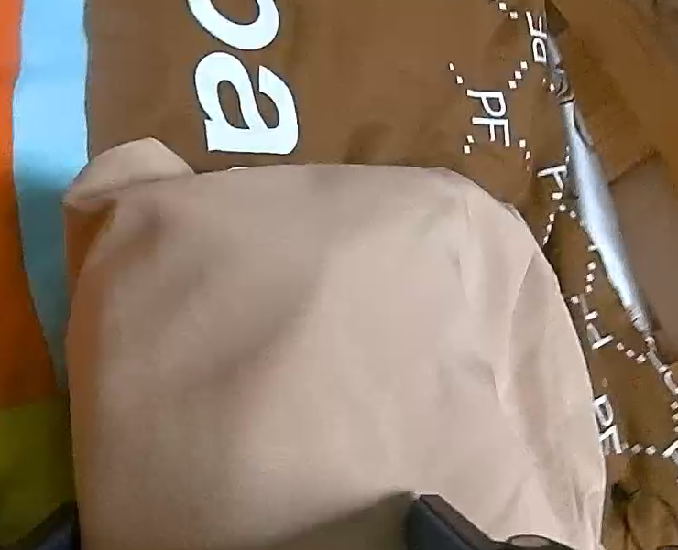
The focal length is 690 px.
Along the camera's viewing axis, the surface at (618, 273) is 17.5 in out.
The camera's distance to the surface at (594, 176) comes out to 18.3 in.
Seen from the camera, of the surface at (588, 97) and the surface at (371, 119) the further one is the surface at (588, 97).
